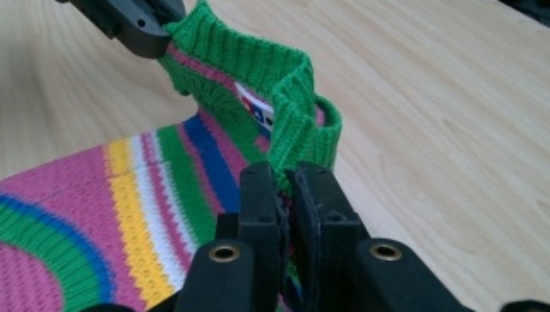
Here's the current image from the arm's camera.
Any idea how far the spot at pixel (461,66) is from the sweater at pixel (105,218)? Roughly 0.290 metres.
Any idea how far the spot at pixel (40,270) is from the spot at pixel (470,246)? Roughly 0.222 metres.
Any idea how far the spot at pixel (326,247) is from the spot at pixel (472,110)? Roughly 0.245 metres.
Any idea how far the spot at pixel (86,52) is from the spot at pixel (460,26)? Roughly 0.327 metres.
